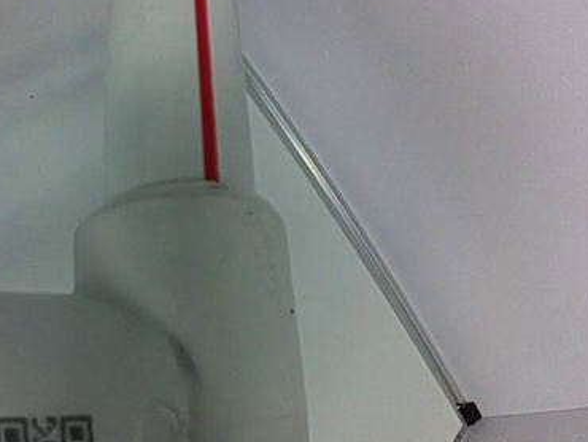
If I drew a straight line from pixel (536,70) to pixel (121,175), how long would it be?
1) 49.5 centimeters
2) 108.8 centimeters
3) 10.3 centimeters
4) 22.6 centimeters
1
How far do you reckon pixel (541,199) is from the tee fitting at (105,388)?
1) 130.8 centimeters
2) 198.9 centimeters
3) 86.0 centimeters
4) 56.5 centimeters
4
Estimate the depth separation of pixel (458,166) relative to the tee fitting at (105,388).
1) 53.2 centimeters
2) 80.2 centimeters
1
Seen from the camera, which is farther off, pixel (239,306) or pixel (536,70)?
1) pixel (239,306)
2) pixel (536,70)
2
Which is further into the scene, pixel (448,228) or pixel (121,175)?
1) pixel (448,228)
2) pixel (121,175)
1
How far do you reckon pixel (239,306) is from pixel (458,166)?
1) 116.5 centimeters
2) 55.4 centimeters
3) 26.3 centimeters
2
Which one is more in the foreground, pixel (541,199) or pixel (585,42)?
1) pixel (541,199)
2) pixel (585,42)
2
